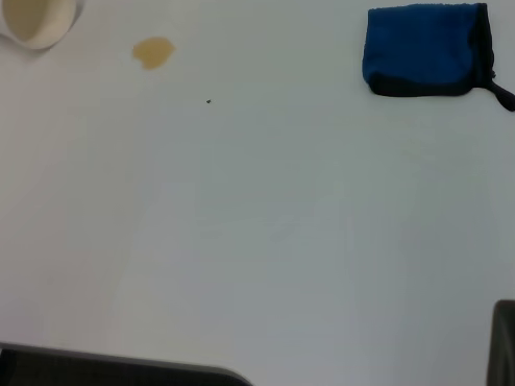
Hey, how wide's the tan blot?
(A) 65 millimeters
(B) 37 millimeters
B
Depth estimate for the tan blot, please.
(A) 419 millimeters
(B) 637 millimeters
B
